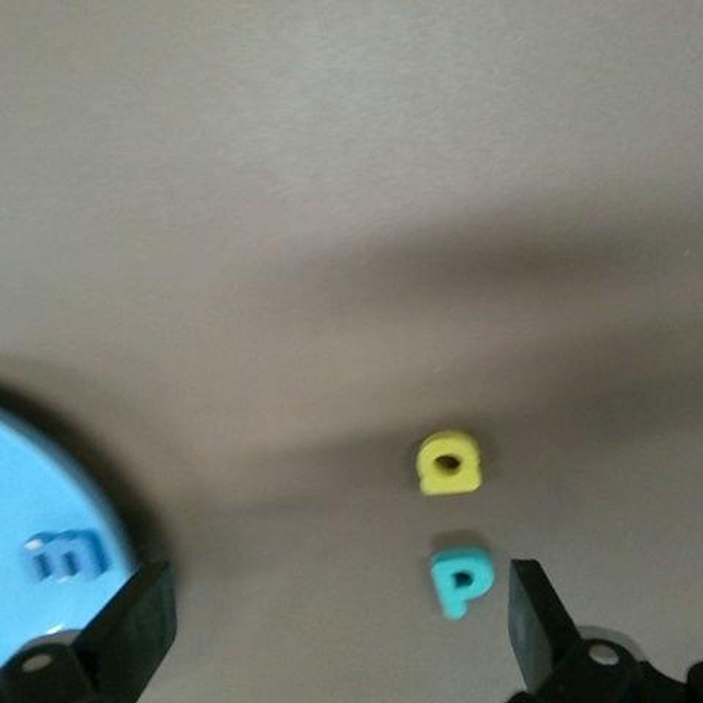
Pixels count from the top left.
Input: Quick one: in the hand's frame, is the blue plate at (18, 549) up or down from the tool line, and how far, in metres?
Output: Down by 0.040 m.
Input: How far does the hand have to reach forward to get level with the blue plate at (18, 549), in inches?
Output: 4.1 in.
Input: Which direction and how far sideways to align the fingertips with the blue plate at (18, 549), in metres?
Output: Left by 0.164 m.
